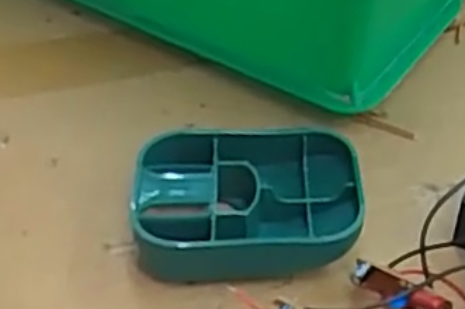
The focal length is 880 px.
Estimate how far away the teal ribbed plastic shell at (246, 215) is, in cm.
36.9
